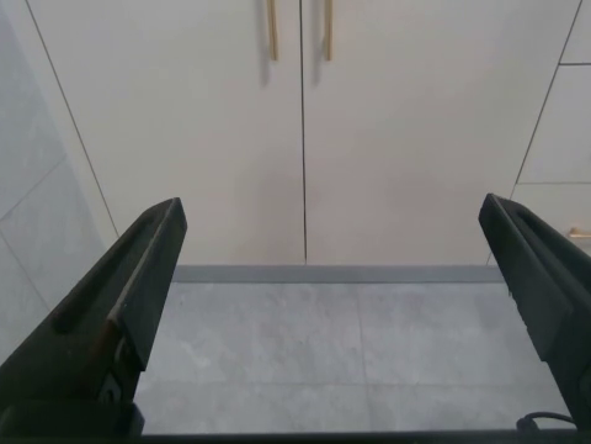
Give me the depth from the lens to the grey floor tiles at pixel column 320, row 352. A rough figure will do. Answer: about 867 mm
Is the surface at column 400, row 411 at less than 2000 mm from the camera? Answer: yes
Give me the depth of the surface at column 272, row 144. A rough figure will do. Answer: about 723 mm
